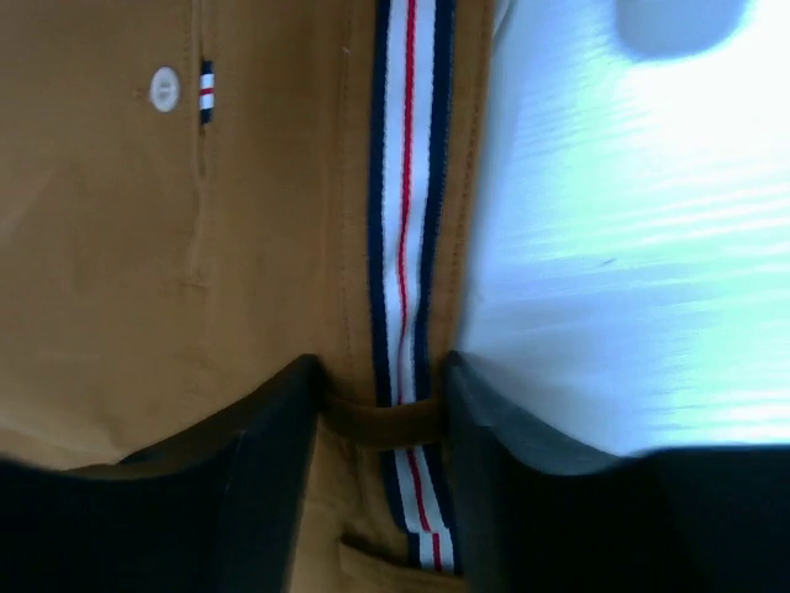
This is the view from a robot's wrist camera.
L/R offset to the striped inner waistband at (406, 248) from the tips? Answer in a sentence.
Measured sideways from the fingers, the position of the striped inner waistband at (406, 248) is 0.008 meters to the right.
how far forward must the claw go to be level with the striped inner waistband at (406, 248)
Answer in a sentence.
Along the gripper's pointing direction, the striped inner waistband at (406, 248) lies ahead of the fingertips by 0.018 meters.
